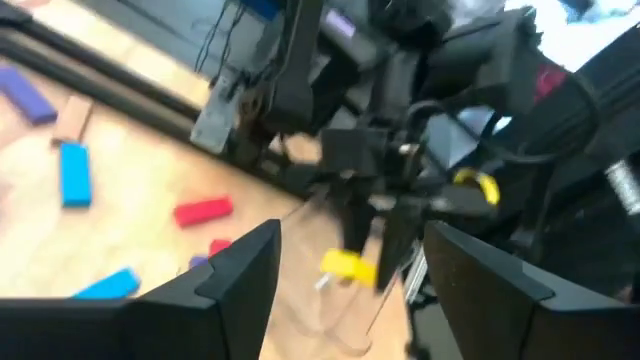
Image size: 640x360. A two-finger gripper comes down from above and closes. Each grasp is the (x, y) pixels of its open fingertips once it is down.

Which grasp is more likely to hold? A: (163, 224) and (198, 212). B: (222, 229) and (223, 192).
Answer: B

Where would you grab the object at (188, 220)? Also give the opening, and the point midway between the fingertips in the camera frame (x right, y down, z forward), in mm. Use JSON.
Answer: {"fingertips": [[197, 198], [210, 227]], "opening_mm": 46, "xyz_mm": [-158, 40, 430]}

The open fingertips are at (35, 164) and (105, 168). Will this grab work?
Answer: Yes

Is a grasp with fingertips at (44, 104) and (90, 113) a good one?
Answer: No

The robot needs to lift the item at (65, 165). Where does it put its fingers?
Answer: [[36, 143], [97, 151]]

